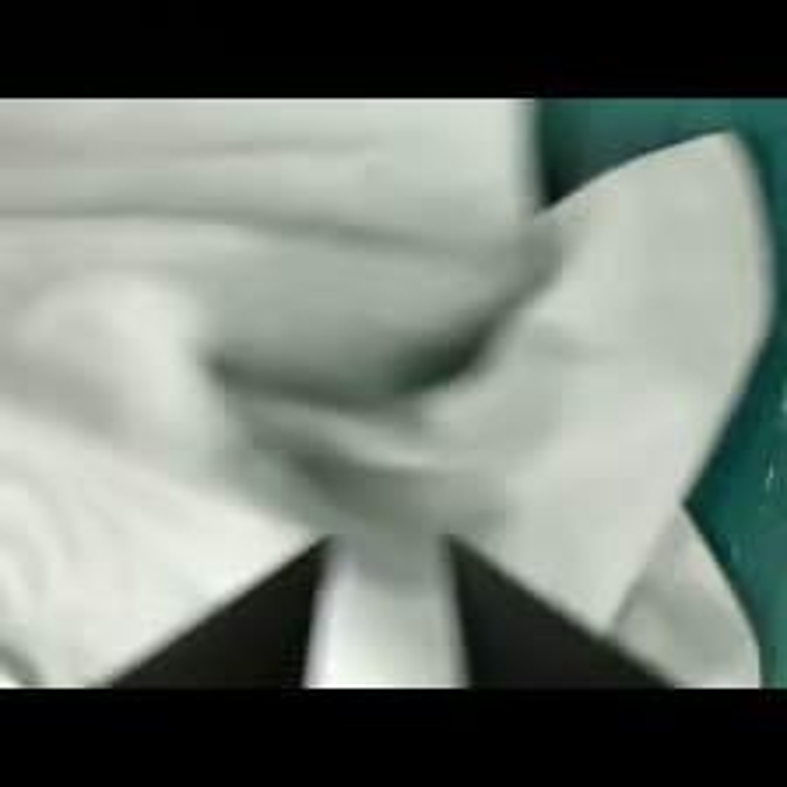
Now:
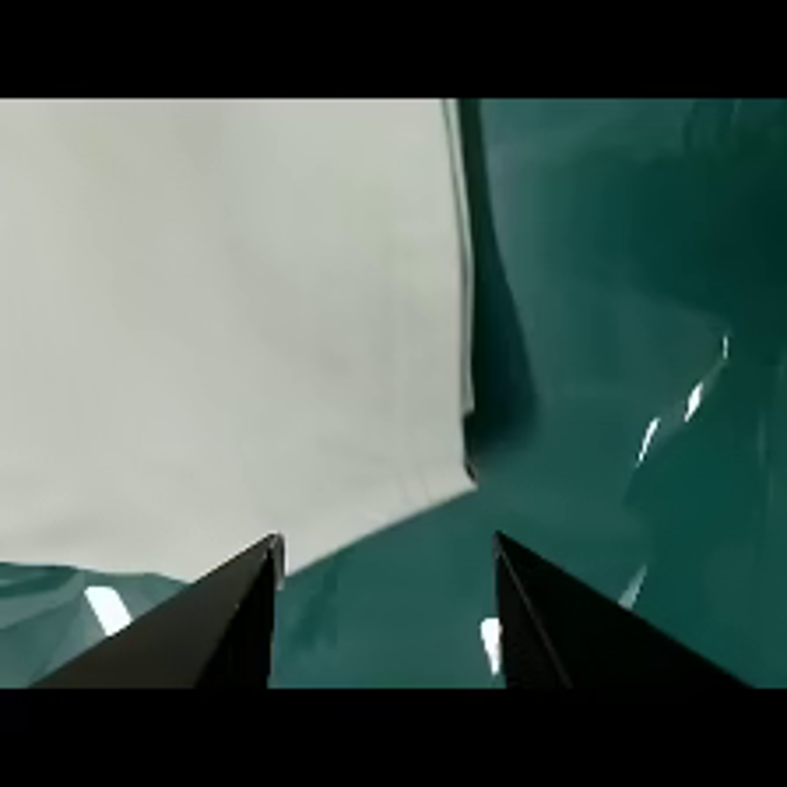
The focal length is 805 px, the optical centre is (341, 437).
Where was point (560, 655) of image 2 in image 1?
on the gripper
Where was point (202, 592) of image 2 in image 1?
on the gripper
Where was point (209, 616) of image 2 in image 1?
on the gripper
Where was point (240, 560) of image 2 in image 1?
on the gripper
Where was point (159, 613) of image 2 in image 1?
on the gripper
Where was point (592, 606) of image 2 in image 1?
on the gripper
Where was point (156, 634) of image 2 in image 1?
on the gripper
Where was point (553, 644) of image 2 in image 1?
on the gripper
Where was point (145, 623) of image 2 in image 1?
on the gripper
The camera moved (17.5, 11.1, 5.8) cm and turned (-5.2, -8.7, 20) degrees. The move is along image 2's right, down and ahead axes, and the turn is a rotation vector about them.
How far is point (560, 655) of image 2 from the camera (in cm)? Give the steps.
In image 1: it moves with the camera, so can't triangulate
Depth ≈ 12.4 cm
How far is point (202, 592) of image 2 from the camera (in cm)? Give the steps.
In image 1: it moves with the camera, so can't triangulate
Depth ≈ 13.4 cm
